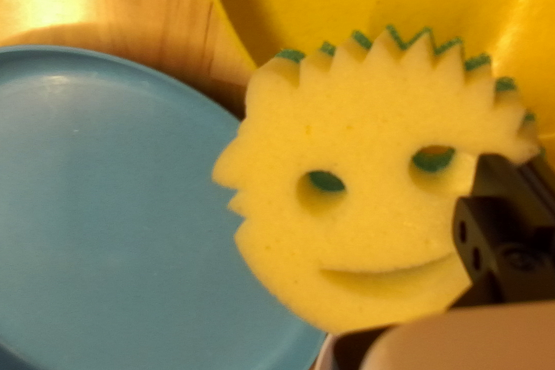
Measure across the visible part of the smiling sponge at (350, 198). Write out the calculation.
True span ≈ 9.3 cm
Endpoints: (292, 310), (433, 41)
Apparent span = √((433 - 292)² + (310 - 41)²) = 304 px
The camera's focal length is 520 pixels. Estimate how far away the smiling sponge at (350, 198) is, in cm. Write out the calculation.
Depth = focal length · true span / apparent span = 520 · 9.3 / 304 = 15.9 cm
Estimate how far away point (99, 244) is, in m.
0.30
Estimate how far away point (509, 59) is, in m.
0.23
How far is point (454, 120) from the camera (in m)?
0.14
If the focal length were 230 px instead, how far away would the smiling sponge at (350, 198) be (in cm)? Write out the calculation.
Depth = focal length · true span / apparent span = 230 · 9.3 / 304 = 7.0 cm
